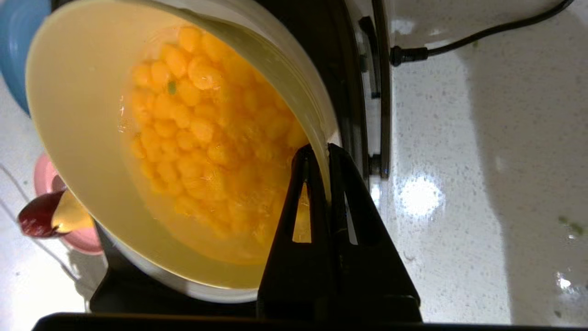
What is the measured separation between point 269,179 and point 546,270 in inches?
13.26

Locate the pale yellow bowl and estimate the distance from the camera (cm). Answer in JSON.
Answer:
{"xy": [73, 119], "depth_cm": 15.1}

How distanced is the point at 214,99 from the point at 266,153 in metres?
0.037

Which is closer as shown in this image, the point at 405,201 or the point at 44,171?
the point at 405,201

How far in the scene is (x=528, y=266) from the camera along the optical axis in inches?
12.50

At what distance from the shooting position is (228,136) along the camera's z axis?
151 millimetres

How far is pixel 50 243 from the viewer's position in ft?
1.832

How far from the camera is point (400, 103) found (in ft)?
1.100

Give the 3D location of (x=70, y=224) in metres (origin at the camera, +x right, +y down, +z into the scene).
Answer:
(-0.351, 0.091, 0.457)

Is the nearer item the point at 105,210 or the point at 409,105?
the point at 105,210

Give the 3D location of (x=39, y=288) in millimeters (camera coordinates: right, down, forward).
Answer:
(-540, 258, 619)

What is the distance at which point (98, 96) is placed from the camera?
0.152 m

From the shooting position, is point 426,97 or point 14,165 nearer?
point 426,97

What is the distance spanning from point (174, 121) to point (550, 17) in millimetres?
332

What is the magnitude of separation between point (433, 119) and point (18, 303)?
90.8 cm

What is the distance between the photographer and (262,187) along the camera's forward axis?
0.504 feet

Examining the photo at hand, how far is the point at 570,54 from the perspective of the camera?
26.7 centimetres

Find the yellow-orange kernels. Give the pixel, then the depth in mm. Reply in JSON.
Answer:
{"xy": [207, 137], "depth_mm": 153}

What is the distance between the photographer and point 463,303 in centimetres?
35.9
